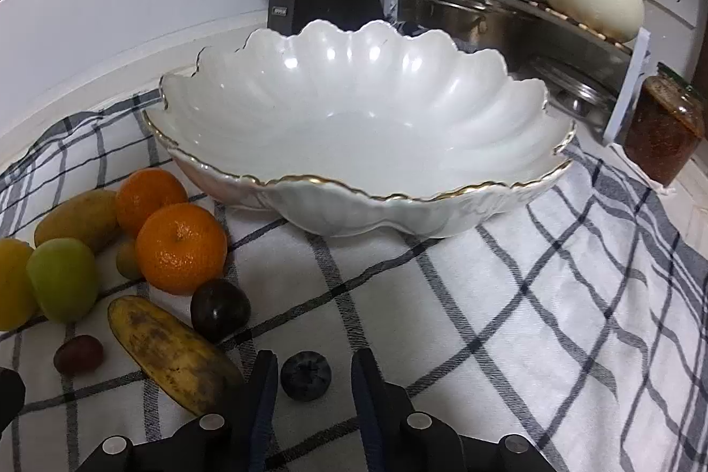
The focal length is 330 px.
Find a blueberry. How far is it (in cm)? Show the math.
Location: (305, 377)
Edges: (294, 354), (317, 398)
Span in the image = √((317 - 294)² + (398 - 354)²) = 50 px
True span ≈ 2.1 cm
Distance = focal length × true span / span in the image = 330 × 2.1 / 50 = 13.9 cm
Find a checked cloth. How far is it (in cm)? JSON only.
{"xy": [469, 333], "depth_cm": 14.8}
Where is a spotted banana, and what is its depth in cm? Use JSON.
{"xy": [172, 354], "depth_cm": 12.2}
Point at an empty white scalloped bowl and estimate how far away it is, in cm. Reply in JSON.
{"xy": [362, 119], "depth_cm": 25.5}
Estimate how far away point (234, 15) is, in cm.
37.8
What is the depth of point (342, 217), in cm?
12.8
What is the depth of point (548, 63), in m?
0.298
